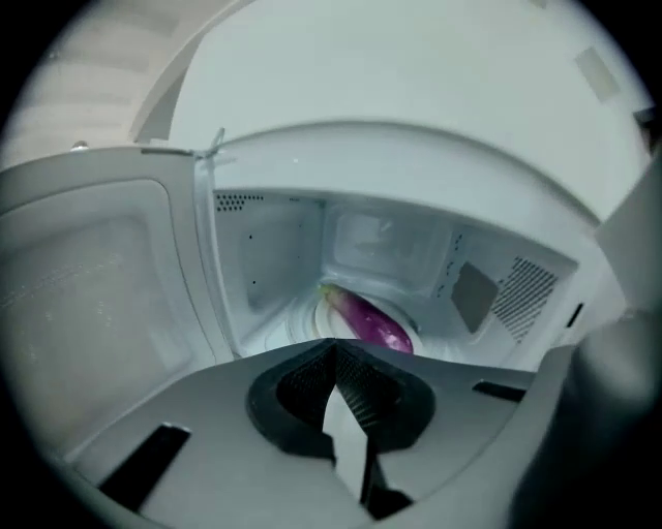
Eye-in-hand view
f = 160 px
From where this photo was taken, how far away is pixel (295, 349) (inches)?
3.4 inches
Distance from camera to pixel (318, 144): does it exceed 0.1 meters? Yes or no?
no
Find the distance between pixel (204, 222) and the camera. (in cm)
10.4 centimeters
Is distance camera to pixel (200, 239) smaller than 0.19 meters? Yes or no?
yes
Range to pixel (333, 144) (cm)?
6.2 centimeters
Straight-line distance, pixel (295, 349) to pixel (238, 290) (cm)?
10.8 centimeters
